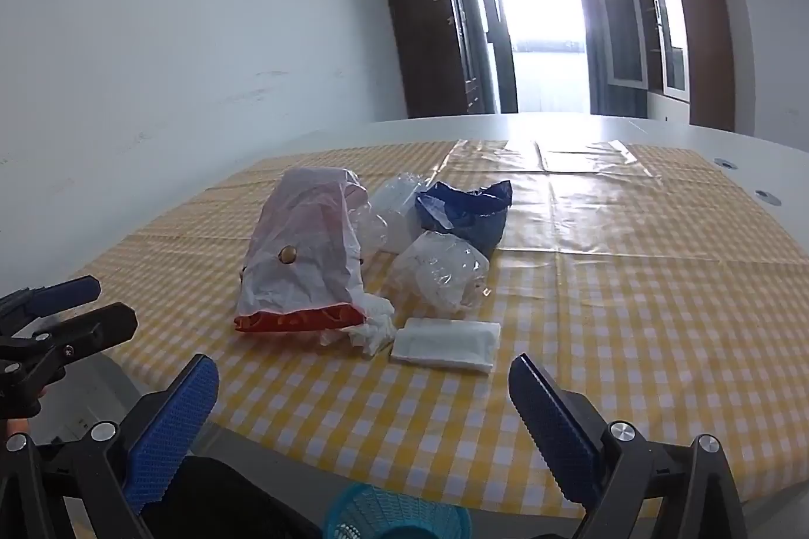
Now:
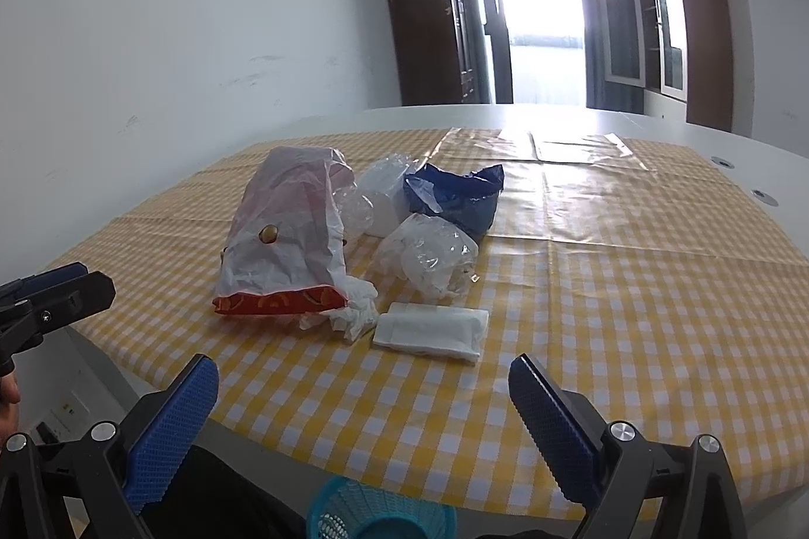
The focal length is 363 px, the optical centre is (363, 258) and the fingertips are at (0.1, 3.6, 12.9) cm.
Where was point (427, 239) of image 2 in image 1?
[440, 256]
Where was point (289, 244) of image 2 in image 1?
[307, 264]
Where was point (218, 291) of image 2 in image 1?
[239, 310]
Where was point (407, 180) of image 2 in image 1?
[418, 198]
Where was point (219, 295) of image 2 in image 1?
[240, 315]
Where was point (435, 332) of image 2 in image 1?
[450, 346]
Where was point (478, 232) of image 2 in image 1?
[488, 247]
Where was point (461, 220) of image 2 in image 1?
[472, 236]
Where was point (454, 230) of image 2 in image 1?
[466, 247]
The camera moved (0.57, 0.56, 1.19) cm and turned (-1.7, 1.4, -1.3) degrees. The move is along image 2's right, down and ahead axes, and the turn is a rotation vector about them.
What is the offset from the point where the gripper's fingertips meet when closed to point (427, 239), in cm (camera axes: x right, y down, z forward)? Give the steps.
Match in image 1: (440, 256)
Lens distortion: small
Without the rotation = (440, 256) rotated by (1.7, -1.4, 1.3) degrees = (431, 247)
Disparity in y = 247 - 239 = 8 px, too small to triangulate
Estimated depth ≈ 27.0 cm
Right of the camera = (x - centre x) * depth / focal length = (427 - 363) * 27.0 / 363 = 4.8 cm
Down from the camera = (y - centre y) * depth / focal length = (239 - 258) * 27.0 / 363 = -1.4 cm
Offset = (right, down, depth) - fingertips = (4.8, -1.4, 27.0) - (0.1, 3.6, 12.9) = (4.7, -5.0, 14.1) cm
Between the fingers? no
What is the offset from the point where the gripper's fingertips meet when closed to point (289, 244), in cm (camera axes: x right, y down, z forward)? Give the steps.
Match in image 1: (307, 264)
Lens distortion: small
Without the rotation = (307, 264) rotated by (1.7, -1.4, 1.3) degrees = (298, 252)
Disparity in x = 298 - 289 = 9 px, too small to triangulate
Estimated depth ≈ 26.7 cm
Right of the camera = (x - centre x) * depth / focal length = (289 - 363) * 26.7 / 363 = -5.4 cm
Down from the camera = (y - centre y) * depth / focal length = (244 - 258) * 26.7 / 363 = -1.0 cm
Offset = (right, down, depth) - fingertips = (-5.4, -1.0, 26.7) - (0.1, 3.6, 12.9) = (-5.5, -4.6, 13.8) cm
Between the fingers? no
